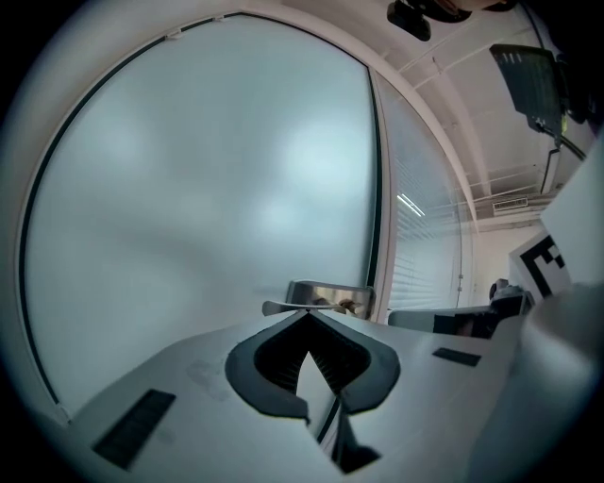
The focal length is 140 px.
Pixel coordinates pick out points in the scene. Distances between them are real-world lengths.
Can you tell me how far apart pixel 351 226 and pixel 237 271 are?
0.24 meters

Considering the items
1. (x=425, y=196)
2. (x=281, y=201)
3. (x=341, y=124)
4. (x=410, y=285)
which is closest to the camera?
(x=281, y=201)

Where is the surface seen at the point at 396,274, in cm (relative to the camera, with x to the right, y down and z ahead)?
(26.7, 9.8, 36.4)

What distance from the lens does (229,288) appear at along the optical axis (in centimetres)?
18.6

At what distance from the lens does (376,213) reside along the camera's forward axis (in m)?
0.34

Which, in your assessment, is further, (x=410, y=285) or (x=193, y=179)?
(x=410, y=285)

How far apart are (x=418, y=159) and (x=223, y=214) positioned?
85.3cm

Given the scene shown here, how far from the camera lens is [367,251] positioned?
1.046 feet

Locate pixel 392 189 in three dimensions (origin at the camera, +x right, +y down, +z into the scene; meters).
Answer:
(0.239, -0.142, 0.340)

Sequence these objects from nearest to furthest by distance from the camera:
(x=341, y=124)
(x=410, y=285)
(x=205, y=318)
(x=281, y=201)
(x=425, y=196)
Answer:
(x=205, y=318) < (x=281, y=201) < (x=341, y=124) < (x=410, y=285) < (x=425, y=196)

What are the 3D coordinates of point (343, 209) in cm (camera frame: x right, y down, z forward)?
(8.2, -6.7, 29.4)

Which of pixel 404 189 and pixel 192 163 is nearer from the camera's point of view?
pixel 192 163

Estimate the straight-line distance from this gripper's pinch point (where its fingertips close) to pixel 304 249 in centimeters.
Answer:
14.2

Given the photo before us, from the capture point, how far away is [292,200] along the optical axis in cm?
24.3

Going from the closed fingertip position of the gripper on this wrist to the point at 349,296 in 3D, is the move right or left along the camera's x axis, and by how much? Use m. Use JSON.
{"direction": "right", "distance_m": 0.079}

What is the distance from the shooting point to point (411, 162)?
487mm

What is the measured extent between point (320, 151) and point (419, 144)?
2.583 ft

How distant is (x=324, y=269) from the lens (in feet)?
0.86

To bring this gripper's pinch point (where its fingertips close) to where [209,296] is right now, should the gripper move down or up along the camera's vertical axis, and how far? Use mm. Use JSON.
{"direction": "down", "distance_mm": 25}

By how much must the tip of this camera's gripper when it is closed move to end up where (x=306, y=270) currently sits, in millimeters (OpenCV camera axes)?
(-5, -2, 135)

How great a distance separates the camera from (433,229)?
534 millimetres

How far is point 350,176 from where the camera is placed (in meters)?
0.31

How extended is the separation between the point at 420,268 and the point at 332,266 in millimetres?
422

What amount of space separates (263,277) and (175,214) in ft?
0.53

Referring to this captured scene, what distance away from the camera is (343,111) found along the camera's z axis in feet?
1.09

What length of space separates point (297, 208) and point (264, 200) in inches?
2.32
